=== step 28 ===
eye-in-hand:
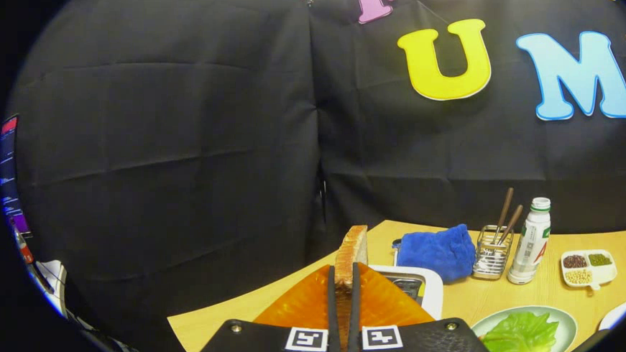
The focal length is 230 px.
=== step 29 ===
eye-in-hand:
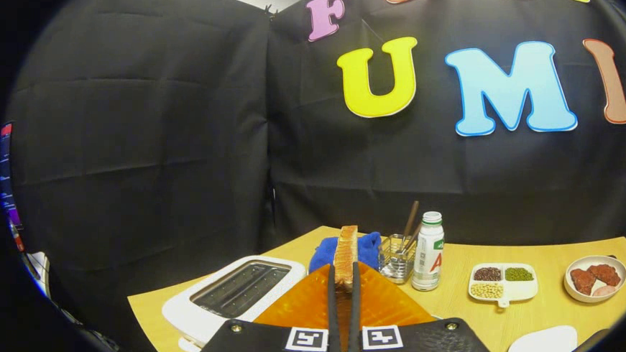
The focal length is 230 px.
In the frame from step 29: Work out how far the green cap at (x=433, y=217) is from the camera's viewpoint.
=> 14.7 inches
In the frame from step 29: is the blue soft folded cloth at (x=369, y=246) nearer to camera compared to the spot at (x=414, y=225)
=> Yes
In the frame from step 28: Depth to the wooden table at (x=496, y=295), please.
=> 10.4 inches
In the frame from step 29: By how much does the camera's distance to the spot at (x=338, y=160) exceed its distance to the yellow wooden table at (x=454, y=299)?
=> 19.8 inches
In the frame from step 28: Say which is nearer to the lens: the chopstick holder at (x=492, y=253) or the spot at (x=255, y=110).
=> The chopstick holder at (x=492, y=253)
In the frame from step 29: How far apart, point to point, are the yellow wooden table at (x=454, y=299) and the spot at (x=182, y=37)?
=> 54.0 inches
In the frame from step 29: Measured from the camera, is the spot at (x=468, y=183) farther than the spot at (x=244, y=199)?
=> No
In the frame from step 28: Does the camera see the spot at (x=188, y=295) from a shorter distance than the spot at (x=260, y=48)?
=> Yes
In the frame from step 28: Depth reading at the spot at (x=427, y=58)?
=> 23.0 inches
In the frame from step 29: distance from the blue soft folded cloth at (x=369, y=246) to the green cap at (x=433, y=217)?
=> 9.1 inches
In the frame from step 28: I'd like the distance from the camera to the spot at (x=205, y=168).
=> 28.2 inches
